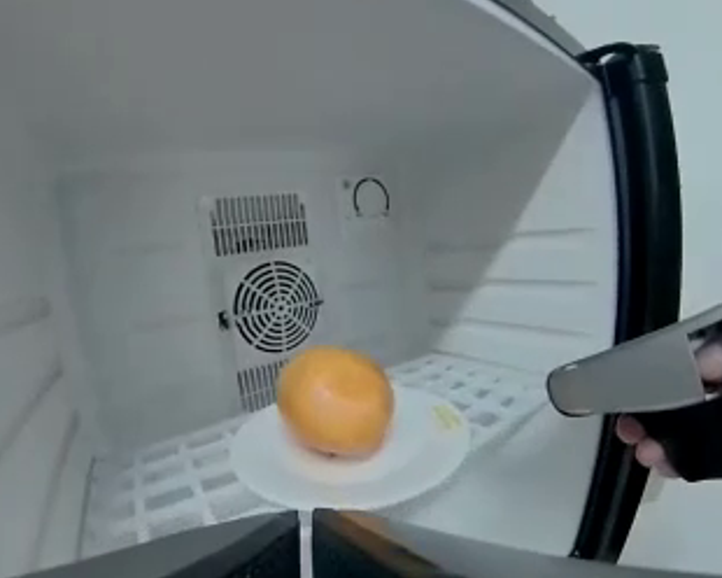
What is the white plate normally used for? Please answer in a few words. Holding or serving food
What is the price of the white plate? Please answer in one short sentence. The price of the plate cannot be determined from the photo.
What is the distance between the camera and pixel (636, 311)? 24.1cm
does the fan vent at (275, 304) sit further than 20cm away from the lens yes
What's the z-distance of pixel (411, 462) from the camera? 18.3cm
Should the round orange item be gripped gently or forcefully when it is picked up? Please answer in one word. Gently
